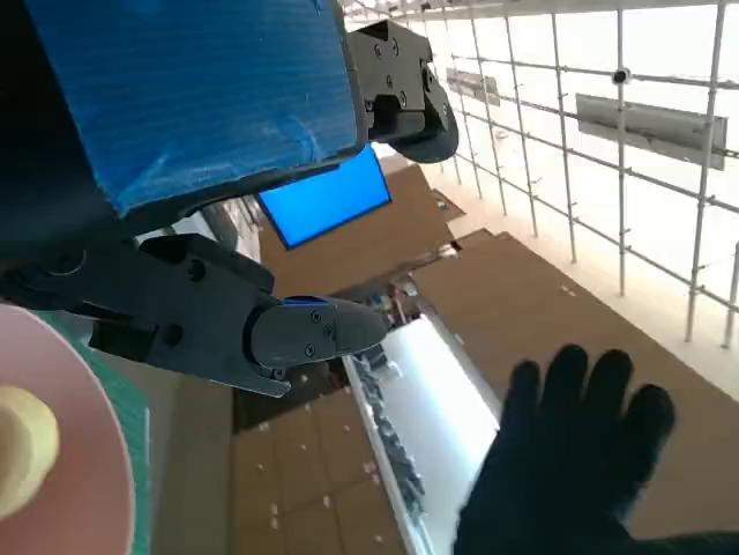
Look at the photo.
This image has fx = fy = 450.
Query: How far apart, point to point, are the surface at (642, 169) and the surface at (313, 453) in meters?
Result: Around 2.91 metres.
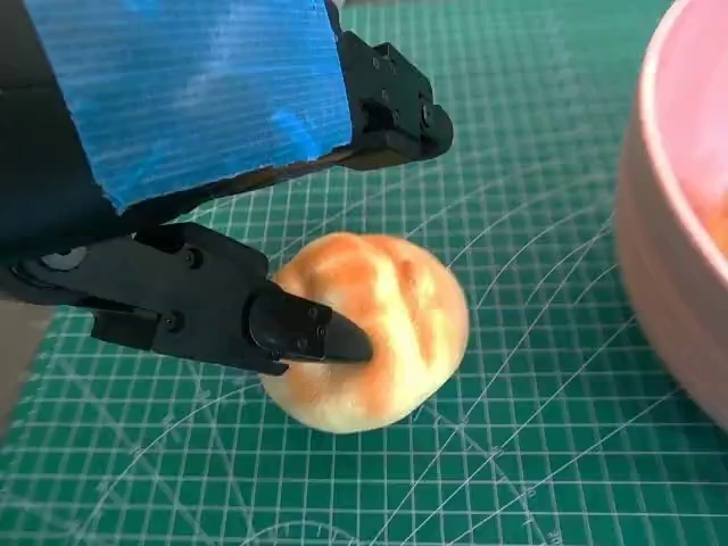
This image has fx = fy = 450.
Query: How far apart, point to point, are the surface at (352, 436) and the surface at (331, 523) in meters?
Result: Around 0.03 metres.
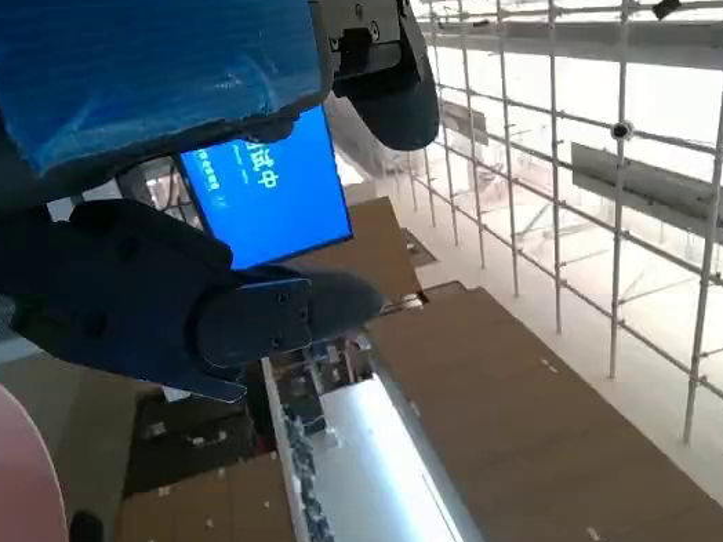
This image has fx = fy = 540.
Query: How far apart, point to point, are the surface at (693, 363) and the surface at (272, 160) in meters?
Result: Around 2.89 metres.
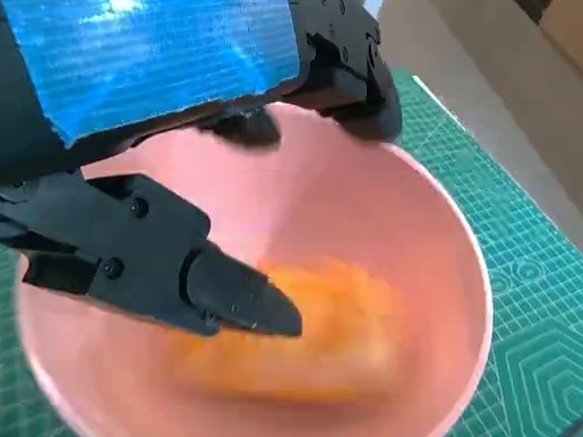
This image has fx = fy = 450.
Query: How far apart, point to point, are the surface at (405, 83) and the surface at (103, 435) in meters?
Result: Around 0.45 metres.
